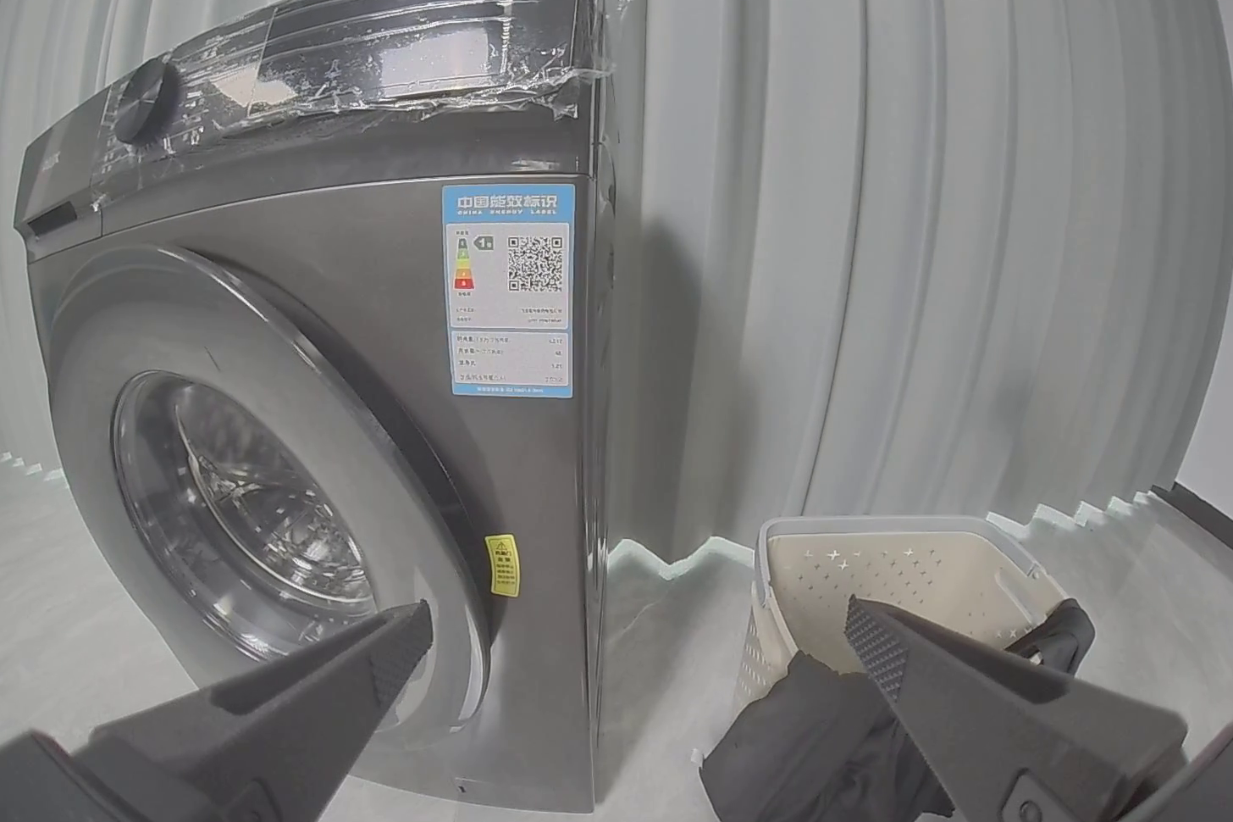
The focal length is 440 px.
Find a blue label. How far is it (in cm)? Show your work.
Position in the image: (508, 288)
Edge pixels: (509, 185), (509, 397)
Apparent span = 397 - 185 = 212 px
Real span ≈ 11.0 cm
Distance = focal length · real span / apparent span = 440 · 11.0 / 212 = 22.8 cm
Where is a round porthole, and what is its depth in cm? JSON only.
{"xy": [242, 514], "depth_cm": 38.3}
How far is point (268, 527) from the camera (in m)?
0.393
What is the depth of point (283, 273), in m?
0.211
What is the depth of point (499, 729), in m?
0.351
